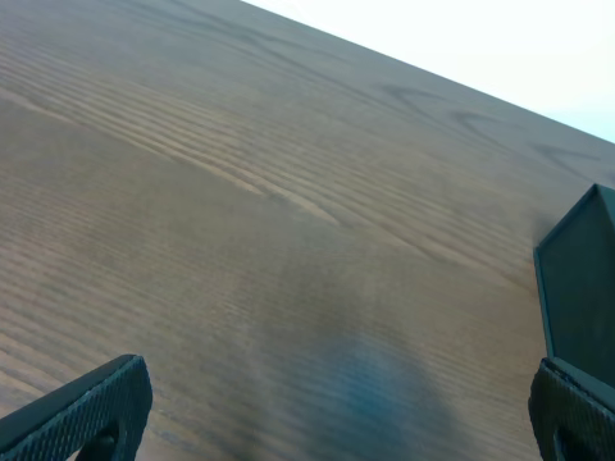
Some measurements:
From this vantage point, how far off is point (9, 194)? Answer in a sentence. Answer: Point (9, 194) has a depth from the camera of 282 mm.
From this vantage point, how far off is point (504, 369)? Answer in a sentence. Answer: Point (504, 369) has a depth from the camera of 265 mm.
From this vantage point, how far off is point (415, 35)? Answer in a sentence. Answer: Point (415, 35) has a depth from the camera of 549 mm.
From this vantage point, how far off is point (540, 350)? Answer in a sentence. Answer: Point (540, 350) has a depth from the camera of 281 mm.
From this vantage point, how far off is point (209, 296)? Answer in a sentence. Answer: Point (209, 296) has a depth from the camera of 261 mm.
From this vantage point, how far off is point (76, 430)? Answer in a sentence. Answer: Point (76, 430) has a depth from the camera of 74 mm.
